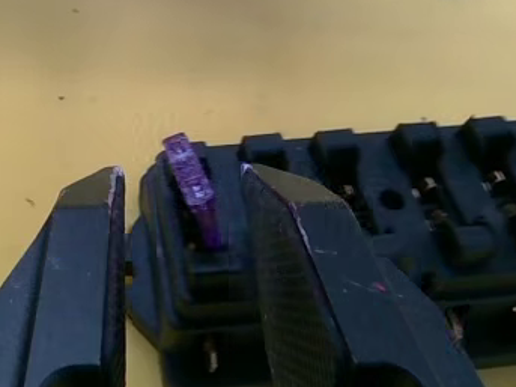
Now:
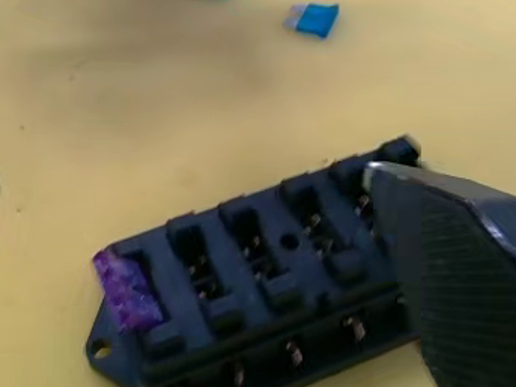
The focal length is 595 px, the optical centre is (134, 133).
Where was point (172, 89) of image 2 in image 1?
[255, 8]
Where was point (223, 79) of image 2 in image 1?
[317, 8]
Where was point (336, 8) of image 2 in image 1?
out of view
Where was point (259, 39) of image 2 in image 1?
out of view
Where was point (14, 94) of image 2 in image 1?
out of view
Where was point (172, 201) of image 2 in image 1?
[238, 128]
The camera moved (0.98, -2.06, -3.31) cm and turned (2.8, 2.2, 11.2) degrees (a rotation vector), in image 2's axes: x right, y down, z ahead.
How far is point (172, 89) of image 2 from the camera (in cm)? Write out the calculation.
In image 1: (255, 8)
Lens distortion: small
Without the rotation = (255, 8) rotated by (-2.8, -2.2, -11.2) degrees = (207, 20)
Shift in y = 20 - 89 = -69 px
Pixels from centre = 20 - 133 = -113 px
Depth = (focal length * move down - pixels from centre * move ahead) / shift = (595 * (-2.06) - (-113) * (-3.31)) / (-69) = (-1225.7 - 374.03) / (-69) = -1599.73 / (-69) = 23.2 cm
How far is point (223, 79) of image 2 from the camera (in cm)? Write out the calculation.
In image 1: (317, 8)
Lens distortion: small
Without the rotation = (317, 8) rotated by (-2.8, -2.2, -11.2) degrees = (266, 9)
Shift in y = 9 - 79 = -70 px
Pixels from centre = 9 - 133 = -124 px
Depth = (focal length * move down - pixels from centre * move ahead) / shift = (595 * (-2.06) - (-124) * (-3.31)) / (-70) = (-1225.7 - 410.44) / (-70) = -1636.14 / (-70) = 23.4 cm
